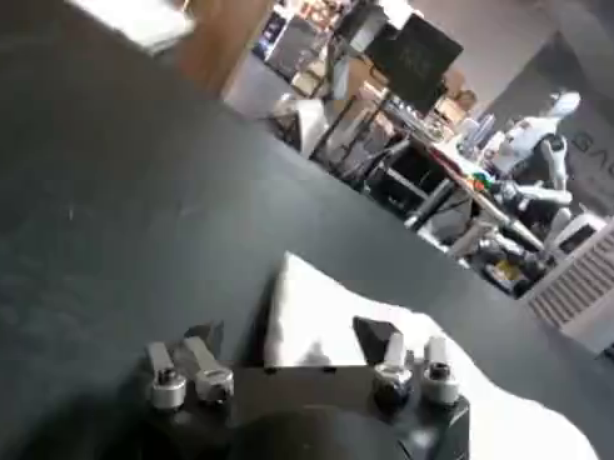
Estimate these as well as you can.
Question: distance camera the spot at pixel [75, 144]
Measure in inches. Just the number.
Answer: 11.1

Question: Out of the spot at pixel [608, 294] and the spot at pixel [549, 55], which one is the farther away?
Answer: spot at pixel [549, 55]

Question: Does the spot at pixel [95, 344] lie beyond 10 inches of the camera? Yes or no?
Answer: no

